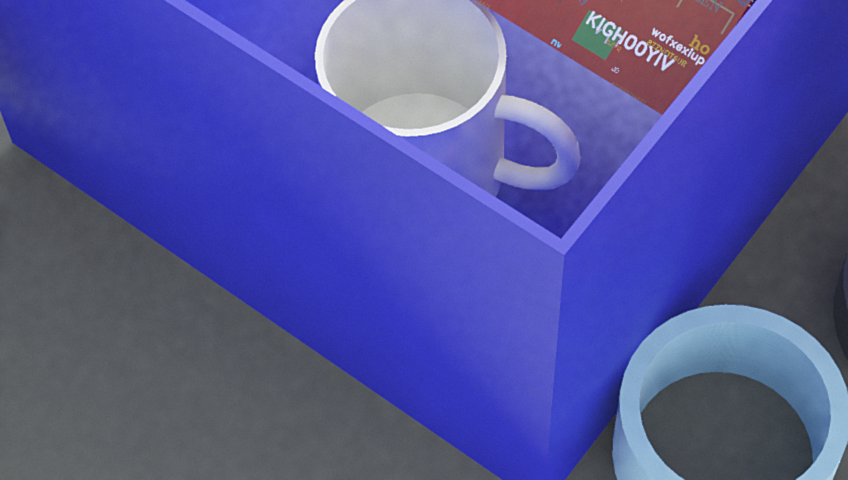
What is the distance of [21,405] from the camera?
854 mm

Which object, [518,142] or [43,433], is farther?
[518,142]

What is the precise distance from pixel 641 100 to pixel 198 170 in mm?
180

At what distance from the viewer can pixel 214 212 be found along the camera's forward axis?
0.813 m

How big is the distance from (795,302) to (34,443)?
1.094ft

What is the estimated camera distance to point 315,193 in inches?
28.68

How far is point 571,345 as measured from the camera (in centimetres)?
71.0

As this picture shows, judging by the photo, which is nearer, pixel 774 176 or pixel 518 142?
pixel 774 176

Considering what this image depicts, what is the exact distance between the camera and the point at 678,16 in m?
0.798

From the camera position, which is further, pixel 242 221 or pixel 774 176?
pixel 774 176

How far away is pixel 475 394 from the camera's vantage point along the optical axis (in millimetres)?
778

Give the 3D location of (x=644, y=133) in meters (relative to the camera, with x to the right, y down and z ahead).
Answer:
(0.101, -0.049, 0.910)

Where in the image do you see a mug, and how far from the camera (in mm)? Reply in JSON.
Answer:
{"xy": [437, 85], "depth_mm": 910}

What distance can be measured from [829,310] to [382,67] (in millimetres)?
225

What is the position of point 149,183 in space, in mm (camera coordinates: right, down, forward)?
(-115, -24, 838)

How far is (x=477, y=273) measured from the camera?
689 millimetres

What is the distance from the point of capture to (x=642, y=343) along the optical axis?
808mm

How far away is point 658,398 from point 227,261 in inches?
7.58
